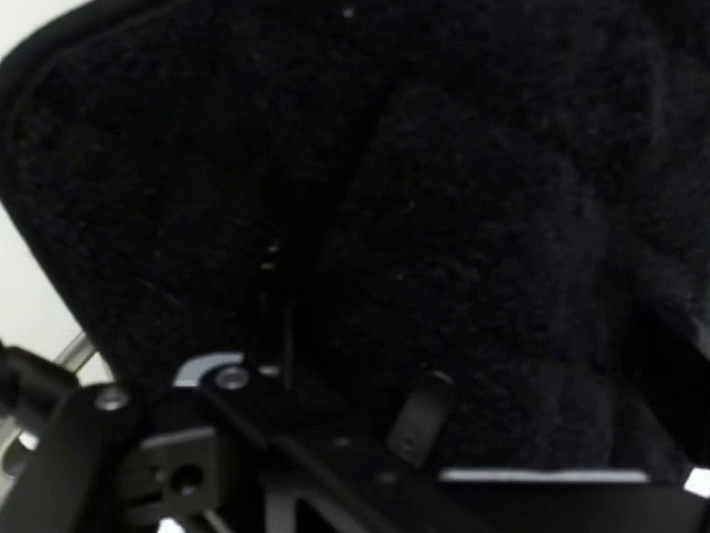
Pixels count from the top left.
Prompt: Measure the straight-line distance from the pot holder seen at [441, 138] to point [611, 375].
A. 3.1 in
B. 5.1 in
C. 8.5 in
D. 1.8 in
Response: A

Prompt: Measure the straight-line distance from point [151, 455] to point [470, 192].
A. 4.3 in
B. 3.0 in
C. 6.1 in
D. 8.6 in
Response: B

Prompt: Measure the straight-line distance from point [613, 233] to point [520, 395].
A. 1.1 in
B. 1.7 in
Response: B

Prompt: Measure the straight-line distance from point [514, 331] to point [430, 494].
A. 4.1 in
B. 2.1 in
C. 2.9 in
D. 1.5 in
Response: C

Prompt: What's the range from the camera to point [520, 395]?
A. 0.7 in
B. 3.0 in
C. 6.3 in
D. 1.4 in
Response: C

